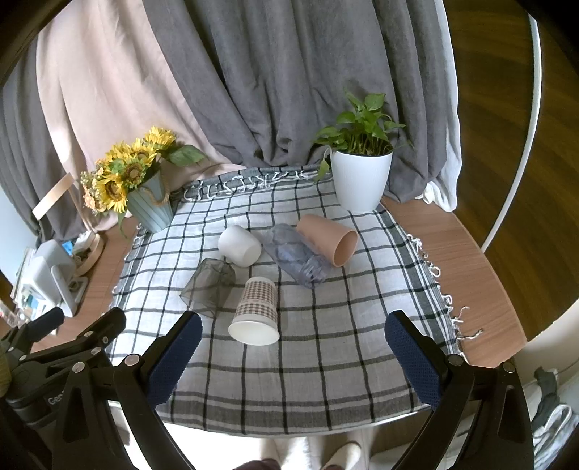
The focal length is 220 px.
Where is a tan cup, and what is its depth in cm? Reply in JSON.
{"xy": [334, 240], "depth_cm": 36.5}
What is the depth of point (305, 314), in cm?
34.9
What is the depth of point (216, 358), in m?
0.308
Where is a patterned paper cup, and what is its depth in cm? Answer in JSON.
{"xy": [254, 325], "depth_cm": 28.2}
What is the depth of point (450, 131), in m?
0.377
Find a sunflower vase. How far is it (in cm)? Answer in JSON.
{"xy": [147, 203], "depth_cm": 47.1}
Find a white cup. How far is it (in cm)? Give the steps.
Location: (236, 243)
Edges: (221, 233), (257, 259)
Span in pixels = √((257 - 221)² + (259 - 233)²) = 44 px
True span ≈ 8.4 cm
Distance from the camera = focal length · true span / span in pixels = 220 · 8.4 / 44 = 42.0 cm
